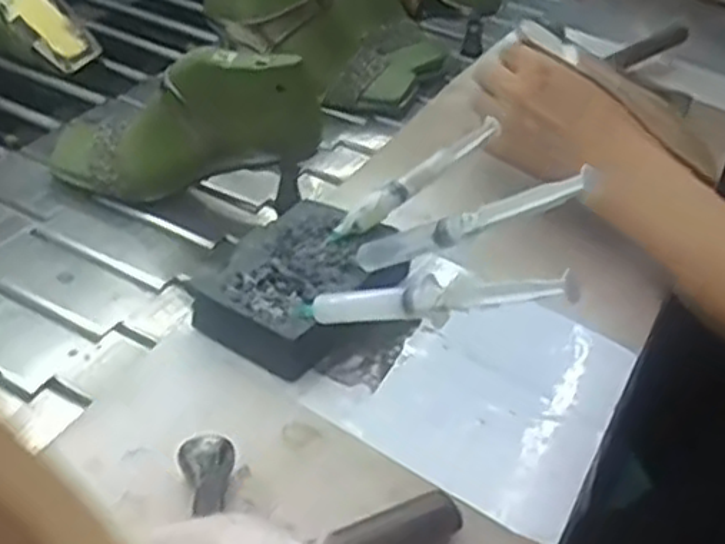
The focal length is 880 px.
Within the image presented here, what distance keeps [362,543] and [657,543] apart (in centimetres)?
49.7

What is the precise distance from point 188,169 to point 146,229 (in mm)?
60

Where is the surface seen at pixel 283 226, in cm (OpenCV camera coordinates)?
(-5.0, -2.9, 56.1)

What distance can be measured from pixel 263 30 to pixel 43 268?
366 mm

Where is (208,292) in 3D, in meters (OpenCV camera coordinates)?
(-0.090, 0.012, 0.510)

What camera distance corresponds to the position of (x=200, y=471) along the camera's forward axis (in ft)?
1.39

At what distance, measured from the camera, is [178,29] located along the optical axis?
3.263 ft

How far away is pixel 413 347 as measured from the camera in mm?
539

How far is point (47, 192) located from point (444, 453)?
1.389 ft

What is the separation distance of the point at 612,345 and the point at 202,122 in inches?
13.90

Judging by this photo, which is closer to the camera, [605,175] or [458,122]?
[605,175]

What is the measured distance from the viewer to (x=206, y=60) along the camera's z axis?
0.67m

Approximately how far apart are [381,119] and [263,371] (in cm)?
43.3

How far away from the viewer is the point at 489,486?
46.3 cm

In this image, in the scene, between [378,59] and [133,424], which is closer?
[133,424]

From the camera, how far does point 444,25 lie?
39.60 inches

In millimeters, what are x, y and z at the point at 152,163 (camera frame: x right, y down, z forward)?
(-170, -87, 707)

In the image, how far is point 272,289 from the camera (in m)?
0.52

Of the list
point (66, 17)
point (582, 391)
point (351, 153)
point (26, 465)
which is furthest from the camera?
point (66, 17)

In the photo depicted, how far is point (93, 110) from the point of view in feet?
2.80

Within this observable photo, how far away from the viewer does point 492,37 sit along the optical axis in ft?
3.49

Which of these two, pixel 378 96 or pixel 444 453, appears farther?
pixel 378 96

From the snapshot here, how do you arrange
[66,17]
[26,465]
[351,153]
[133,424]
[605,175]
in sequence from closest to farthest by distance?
[26,465] → [133,424] → [605,175] → [351,153] → [66,17]
